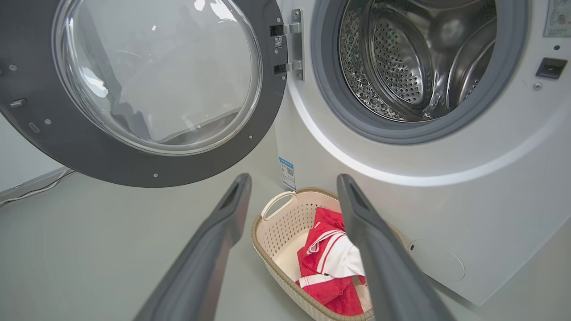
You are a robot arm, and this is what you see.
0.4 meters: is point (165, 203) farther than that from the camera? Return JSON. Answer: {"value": true}
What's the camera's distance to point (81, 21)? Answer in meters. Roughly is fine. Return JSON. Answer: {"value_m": 0.27}
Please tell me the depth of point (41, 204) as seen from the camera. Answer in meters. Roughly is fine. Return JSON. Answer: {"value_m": 0.81}
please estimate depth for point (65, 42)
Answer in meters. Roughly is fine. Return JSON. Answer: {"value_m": 0.27}
